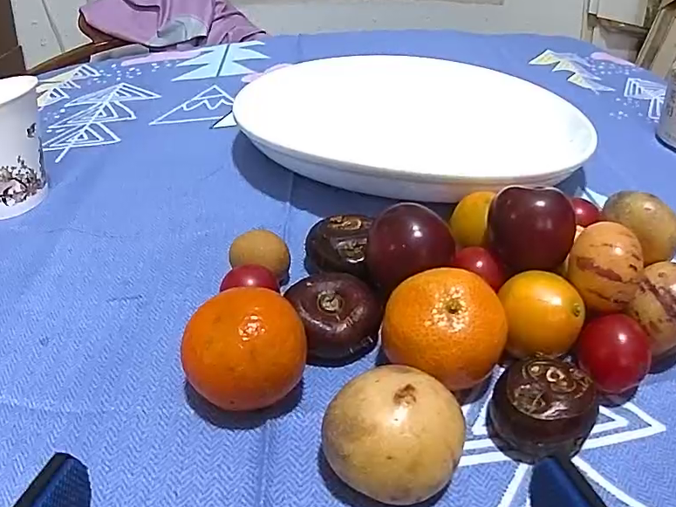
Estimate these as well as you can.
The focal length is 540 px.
Question: Sorting the image centre and the red tomato at (614, 346) by x descending, which comes first, the centre or the object?
Answer: The object

Question: To separate the round tan fruit at (392, 429) from the red tomato at (614, 346) by inserting the gripper between them, on which side of the red tomato at (614, 346) does it enter in the image, left or right?
Answer: Left

